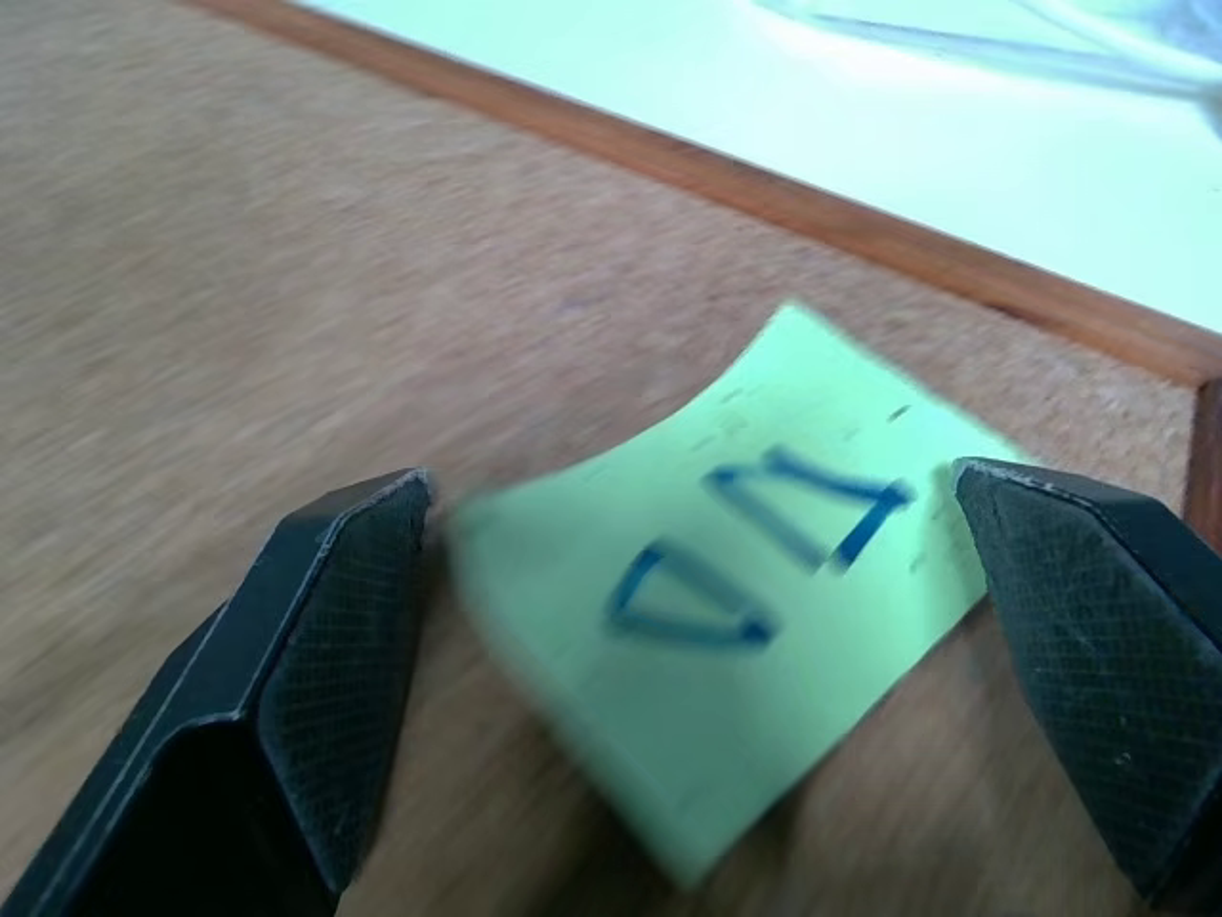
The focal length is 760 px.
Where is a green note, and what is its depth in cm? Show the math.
Position in the image: (707, 593)
Edges: (627, 442), (879, 698)
Size in the image = √((879 − 627)² + (698 − 442)²) = 359 px
Actual size ≈ 5.0 cm
Depth = focal length × actual size / size in the image = 760 × 5.0 / 359 = 10.6 cm
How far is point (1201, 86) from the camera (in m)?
0.235
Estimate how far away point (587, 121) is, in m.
0.180
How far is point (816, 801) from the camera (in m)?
0.084
